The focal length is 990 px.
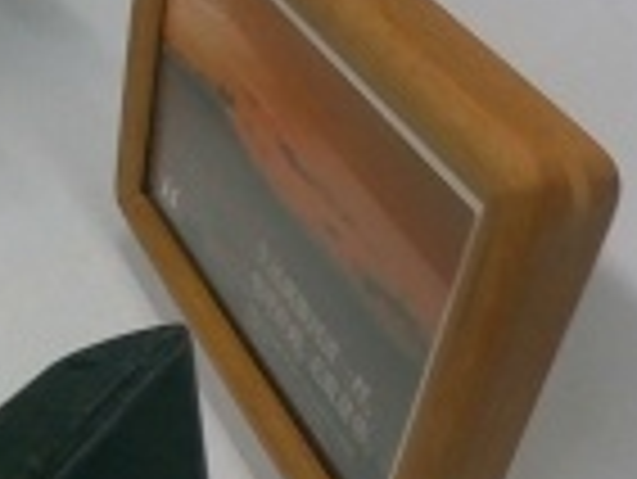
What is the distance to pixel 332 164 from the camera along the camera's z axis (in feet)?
0.72

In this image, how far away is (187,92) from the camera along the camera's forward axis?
27.8cm

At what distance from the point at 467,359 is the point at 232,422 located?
0.11m

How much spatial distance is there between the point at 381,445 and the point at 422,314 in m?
0.04

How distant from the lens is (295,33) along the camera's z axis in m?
0.23

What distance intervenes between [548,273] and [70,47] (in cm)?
27.9

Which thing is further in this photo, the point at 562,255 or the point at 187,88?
the point at 187,88

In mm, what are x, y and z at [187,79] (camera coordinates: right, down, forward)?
(-33, -42, 276)

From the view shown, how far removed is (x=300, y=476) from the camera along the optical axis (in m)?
0.24

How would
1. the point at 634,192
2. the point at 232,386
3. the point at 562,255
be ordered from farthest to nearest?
1. the point at 634,192
2. the point at 232,386
3. the point at 562,255

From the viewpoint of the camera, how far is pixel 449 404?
0.622ft

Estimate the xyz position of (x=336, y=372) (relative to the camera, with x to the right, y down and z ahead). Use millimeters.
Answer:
(5, 30, 228)

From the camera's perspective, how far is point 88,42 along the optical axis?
40.7 cm

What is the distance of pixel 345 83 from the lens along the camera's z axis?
0.687ft

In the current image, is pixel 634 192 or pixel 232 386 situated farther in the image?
pixel 634 192

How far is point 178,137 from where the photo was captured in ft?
0.94

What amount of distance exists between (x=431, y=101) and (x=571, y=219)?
3.5 cm

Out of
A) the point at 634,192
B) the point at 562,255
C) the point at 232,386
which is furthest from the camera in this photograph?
the point at 634,192

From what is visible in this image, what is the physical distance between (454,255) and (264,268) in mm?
79

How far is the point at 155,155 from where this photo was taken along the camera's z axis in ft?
1.00

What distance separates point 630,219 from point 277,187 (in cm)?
11.9

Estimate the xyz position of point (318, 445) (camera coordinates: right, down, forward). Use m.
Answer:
(0.001, 0.049, 0.239)
